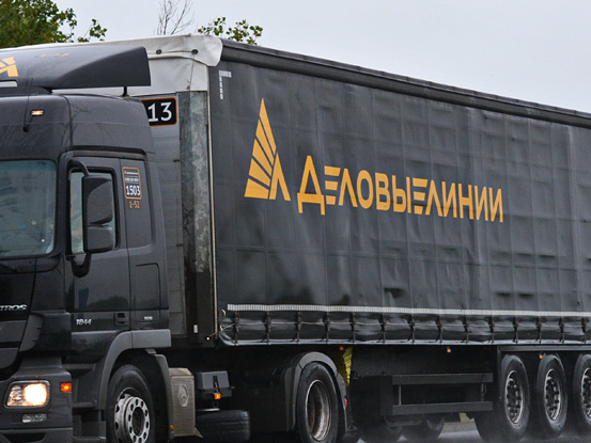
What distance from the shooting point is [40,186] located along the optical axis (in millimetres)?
13372

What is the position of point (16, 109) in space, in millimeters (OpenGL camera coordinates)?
(-2296, 922, -13604)

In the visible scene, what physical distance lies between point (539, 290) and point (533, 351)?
2.54 feet

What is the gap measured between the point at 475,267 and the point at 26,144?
24.9 ft

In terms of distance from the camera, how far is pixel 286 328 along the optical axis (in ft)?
52.5

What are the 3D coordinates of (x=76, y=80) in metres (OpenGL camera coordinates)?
(-1.91, 1.23, -14.39)

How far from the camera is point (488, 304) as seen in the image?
1976 cm

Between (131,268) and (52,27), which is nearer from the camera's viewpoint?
(131,268)

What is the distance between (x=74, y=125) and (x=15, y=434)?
8.36ft

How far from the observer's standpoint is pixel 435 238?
18826mm

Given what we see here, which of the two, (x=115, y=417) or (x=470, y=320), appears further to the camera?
(x=470, y=320)

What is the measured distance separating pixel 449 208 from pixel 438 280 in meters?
0.91

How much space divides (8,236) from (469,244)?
7.60m

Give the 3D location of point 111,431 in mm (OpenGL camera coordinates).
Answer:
(-1523, -1743, -13832)

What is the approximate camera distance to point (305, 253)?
16.4 meters

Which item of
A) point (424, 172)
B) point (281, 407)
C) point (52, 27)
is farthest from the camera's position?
point (52, 27)

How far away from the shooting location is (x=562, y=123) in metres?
22.1

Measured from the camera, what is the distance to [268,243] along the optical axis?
1578 cm

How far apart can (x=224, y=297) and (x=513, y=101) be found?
23.2 ft

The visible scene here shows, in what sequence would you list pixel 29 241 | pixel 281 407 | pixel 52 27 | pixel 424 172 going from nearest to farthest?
pixel 29 241 < pixel 281 407 < pixel 424 172 < pixel 52 27

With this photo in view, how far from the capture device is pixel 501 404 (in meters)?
20.1

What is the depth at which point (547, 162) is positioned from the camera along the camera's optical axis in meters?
21.6

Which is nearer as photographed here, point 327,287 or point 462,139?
point 327,287
